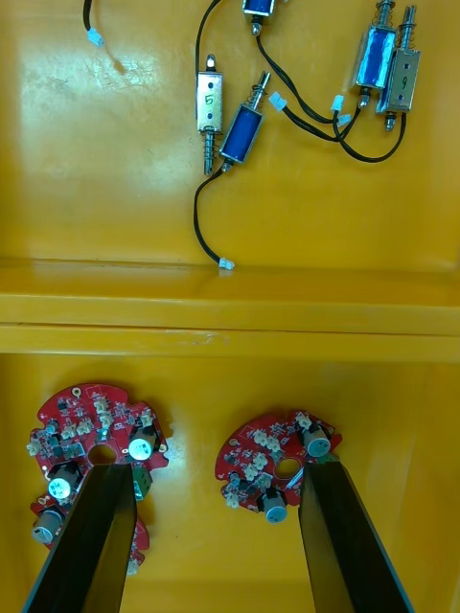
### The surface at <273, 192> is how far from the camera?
23.0cm.

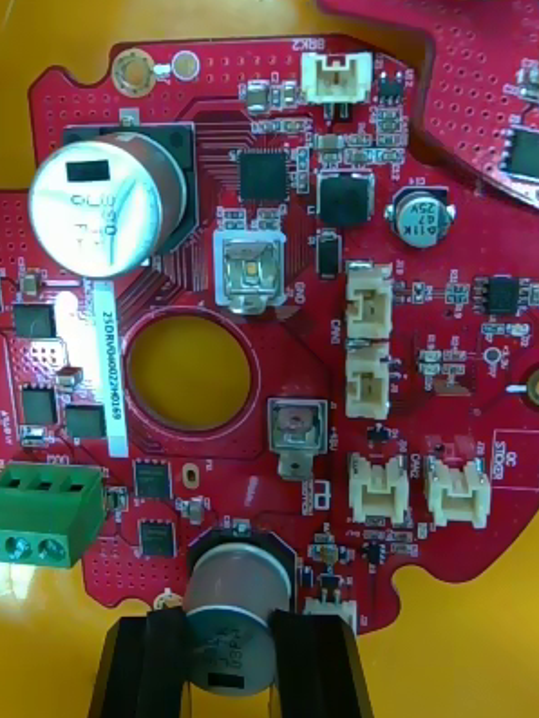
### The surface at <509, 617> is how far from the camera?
12.7cm.

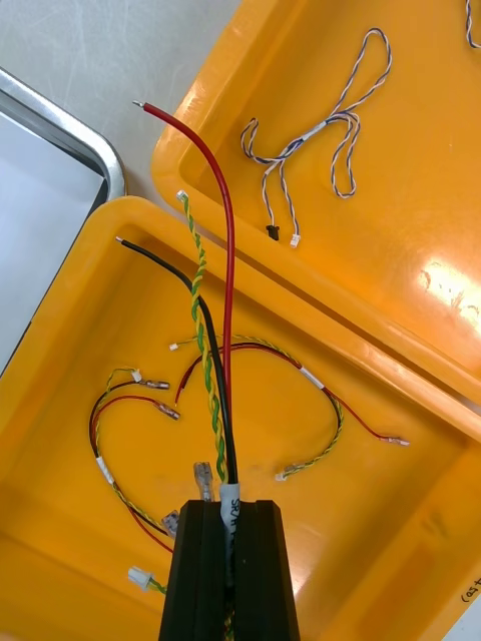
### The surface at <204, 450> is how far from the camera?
30.8cm.

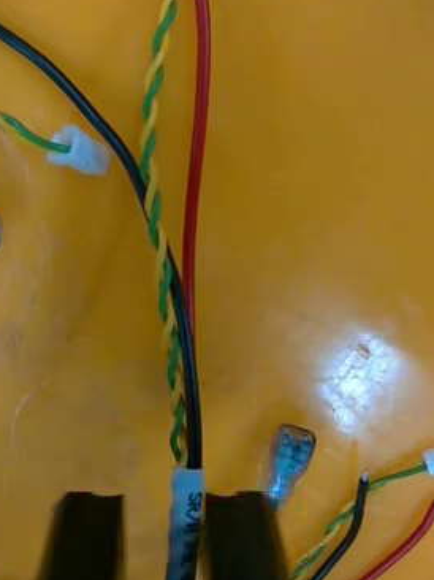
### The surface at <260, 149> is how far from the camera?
9.9cm.

